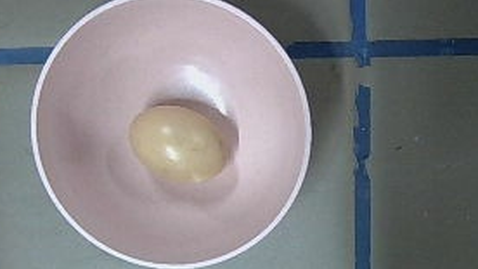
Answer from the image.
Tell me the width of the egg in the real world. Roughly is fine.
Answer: 2 inches
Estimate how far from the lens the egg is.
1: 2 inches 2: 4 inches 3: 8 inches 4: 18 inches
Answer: 4
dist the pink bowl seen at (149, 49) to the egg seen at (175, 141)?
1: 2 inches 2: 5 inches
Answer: 1
